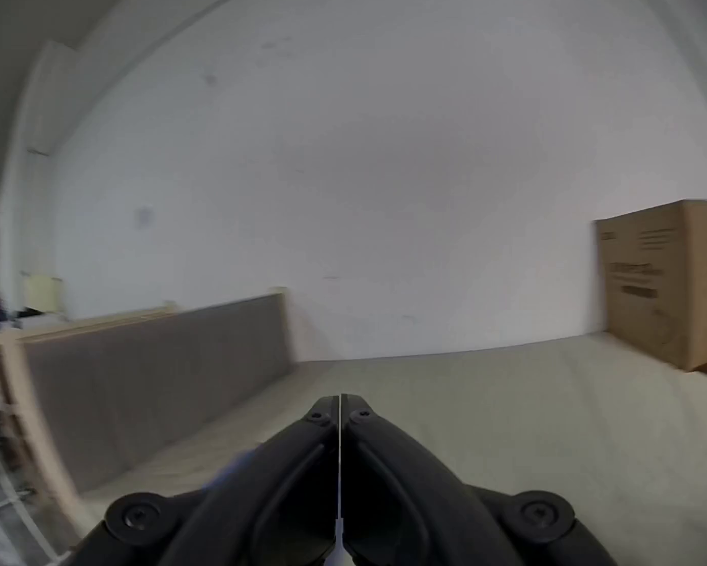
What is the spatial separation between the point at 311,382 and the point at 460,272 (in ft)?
2.540

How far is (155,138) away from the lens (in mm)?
1601

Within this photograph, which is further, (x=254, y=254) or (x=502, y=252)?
(x=254, y=254)

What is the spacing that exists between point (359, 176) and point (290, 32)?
1.113 m

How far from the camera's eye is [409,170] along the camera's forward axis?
48.33 inches

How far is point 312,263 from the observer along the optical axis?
137.7 cm

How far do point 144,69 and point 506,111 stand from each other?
286.0 centimetres

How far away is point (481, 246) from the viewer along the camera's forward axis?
117.5cm

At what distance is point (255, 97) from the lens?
54.65 inches

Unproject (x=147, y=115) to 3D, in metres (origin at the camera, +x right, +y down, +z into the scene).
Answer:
(-1.591, -1.311, 1.619)

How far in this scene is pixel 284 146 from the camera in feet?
4.481

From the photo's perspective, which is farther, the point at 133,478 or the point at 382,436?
the point at 133,478

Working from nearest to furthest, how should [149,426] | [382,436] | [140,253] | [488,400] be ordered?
[382,436]
[149,426]
[488,400]
[140,253]

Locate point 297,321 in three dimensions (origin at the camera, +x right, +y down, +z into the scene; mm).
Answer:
(-281, 194, 1423)

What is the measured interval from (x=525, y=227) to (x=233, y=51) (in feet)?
6.663

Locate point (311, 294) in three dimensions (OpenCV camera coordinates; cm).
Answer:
(-20.3, 5.6, 139.2)

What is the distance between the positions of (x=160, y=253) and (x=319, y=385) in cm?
141.5

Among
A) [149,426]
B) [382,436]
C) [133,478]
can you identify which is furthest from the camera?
[149,426]

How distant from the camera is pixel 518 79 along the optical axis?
104.0cm

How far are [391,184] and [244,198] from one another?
30.84 inches

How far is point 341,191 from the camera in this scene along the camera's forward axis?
4.306 feet

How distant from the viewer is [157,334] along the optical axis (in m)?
0.658

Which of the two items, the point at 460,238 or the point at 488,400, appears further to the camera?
the point at 460,238
